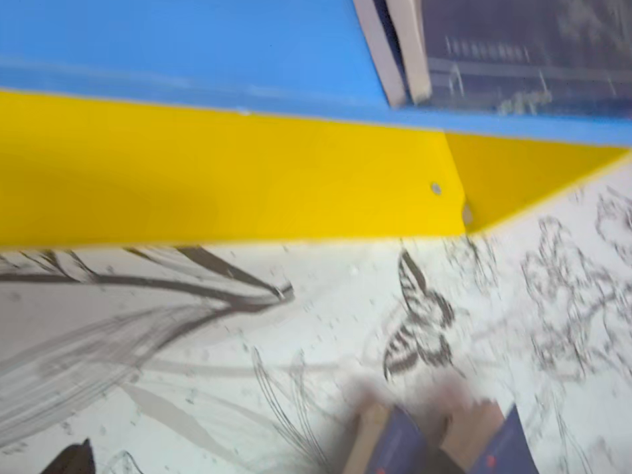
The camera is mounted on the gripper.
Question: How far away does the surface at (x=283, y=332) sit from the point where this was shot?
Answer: 28.1 cm.

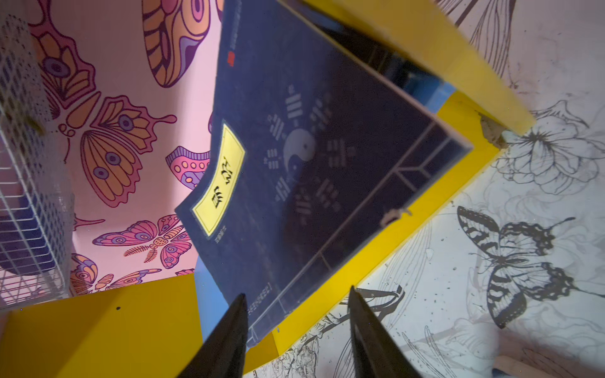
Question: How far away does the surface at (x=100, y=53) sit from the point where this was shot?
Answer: 25.0 cm.

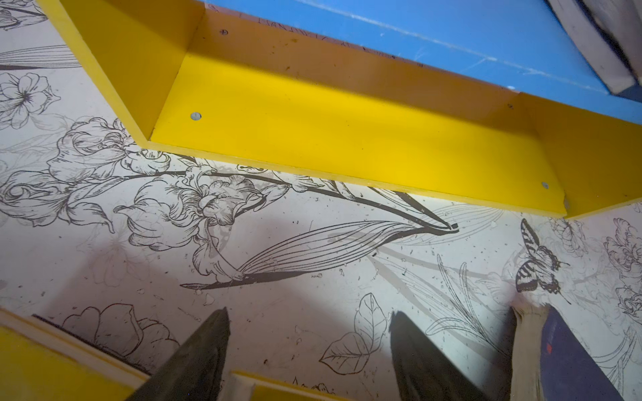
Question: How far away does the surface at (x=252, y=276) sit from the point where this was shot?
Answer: 18.6 cm.

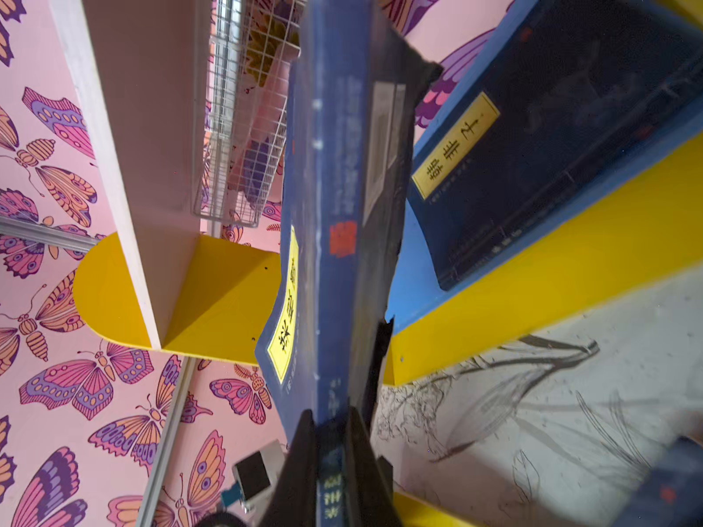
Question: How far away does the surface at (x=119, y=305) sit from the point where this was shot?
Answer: 41.0 cm.

